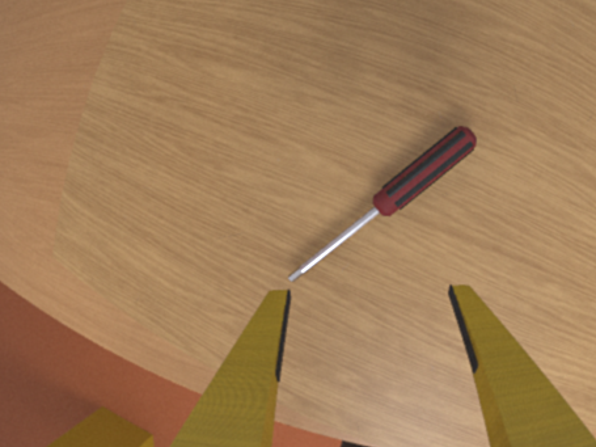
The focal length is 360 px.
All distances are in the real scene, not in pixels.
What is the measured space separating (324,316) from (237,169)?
11.1cm

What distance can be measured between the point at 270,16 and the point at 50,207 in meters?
0.27

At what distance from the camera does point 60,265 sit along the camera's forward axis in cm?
29.8

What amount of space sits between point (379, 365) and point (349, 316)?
40mm

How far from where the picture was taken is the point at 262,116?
0.23 m

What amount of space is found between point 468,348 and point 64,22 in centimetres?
42.1

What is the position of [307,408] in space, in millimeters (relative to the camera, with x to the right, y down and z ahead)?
(4, 134, 239)

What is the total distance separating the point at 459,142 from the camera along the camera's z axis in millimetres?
179

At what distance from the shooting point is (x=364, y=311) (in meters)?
0.22

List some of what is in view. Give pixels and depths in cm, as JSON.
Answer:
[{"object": "screwdriver", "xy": [405, 186], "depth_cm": 19.0}]

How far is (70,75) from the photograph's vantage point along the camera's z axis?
0.28 m

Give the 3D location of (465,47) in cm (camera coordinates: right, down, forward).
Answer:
(10.0, -10.9, 18.6)

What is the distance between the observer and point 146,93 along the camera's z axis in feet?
0.82

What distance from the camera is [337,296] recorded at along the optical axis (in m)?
0.22

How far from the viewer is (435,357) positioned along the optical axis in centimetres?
21.0
